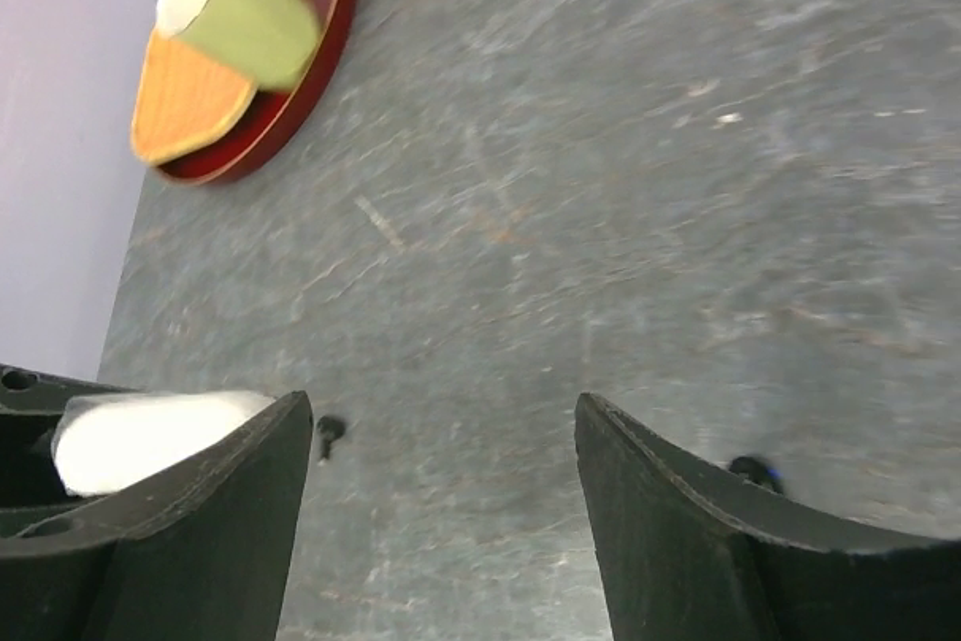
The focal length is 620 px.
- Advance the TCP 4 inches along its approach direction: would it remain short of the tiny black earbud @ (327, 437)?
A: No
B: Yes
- B
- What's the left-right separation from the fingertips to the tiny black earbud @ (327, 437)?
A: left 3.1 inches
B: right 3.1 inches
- A
